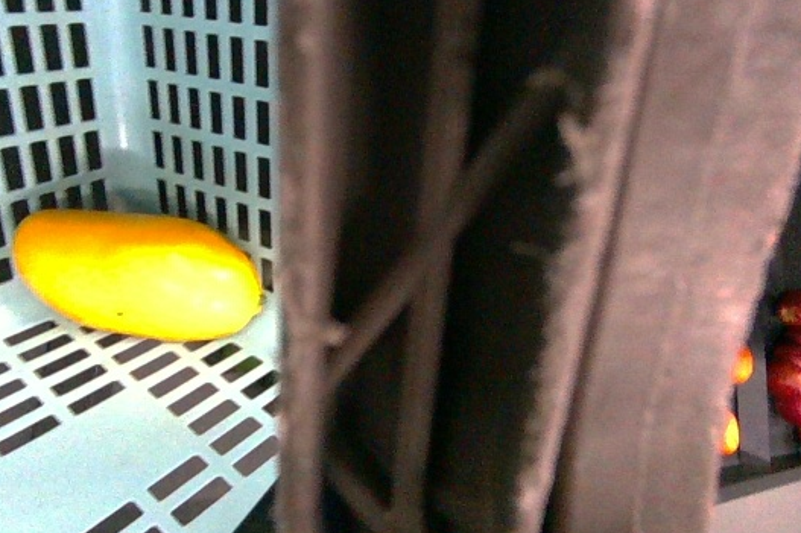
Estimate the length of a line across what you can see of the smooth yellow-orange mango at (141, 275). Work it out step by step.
True size ≈ 11.6 cm
Endpoints: (12, 258), (264, 291)
Size in pixels = √((264 − 12)² + (291 − 258)²) = 254 px
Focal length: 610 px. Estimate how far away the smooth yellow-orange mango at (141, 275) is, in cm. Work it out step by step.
Depth = focal length × true size / size in pixels = 610 × 11.6 / 254 = 27.9 cm
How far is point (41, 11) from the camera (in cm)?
26.9
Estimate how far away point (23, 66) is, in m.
0.269
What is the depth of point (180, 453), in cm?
23.7
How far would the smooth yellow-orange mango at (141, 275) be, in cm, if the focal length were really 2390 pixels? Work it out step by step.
Depth = focal length × true size / size in pixels = 2390 × 11.6 / 254 = 109.1 cm
